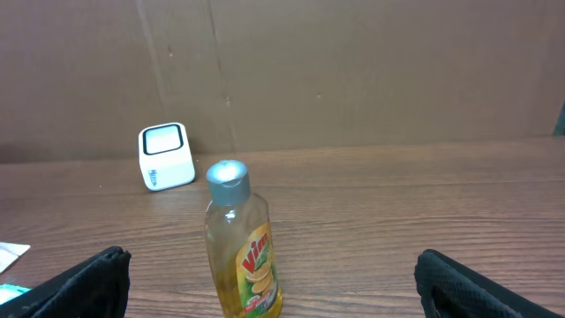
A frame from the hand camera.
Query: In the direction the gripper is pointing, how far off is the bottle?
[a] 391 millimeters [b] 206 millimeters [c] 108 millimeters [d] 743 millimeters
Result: c
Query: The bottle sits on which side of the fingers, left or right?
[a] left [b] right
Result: a
